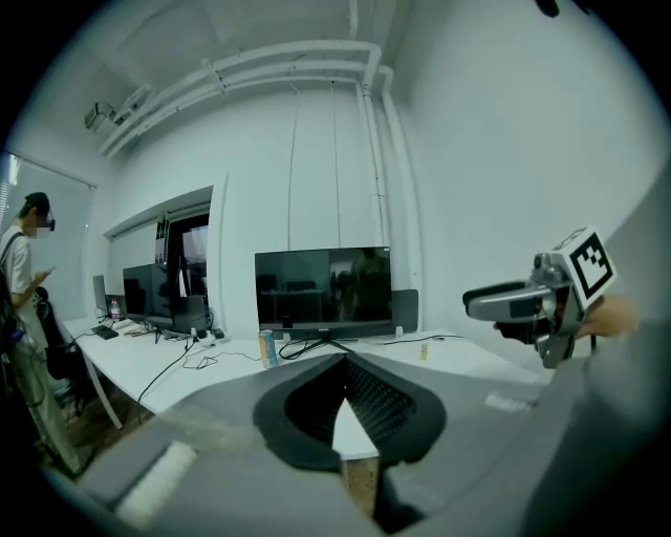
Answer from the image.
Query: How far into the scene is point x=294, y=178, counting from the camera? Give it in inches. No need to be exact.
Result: 36 inches
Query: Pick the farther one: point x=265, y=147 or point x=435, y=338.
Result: point x=265, y=147
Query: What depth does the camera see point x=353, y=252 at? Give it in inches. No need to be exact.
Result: 27 inches
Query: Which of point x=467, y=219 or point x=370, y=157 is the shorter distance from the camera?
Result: point x=467, y=219
